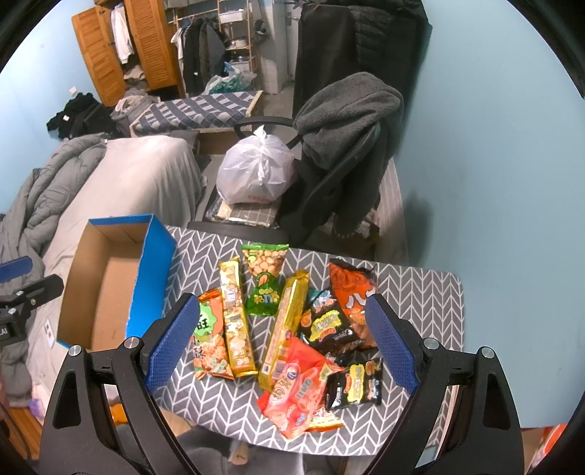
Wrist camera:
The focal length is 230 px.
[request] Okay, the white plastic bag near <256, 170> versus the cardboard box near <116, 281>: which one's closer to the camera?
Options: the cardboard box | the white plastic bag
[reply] the cardboard box
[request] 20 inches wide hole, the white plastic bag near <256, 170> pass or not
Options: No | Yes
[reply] Yes
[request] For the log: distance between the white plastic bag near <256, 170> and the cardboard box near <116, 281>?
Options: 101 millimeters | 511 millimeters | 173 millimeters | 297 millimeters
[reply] 511 millimeters
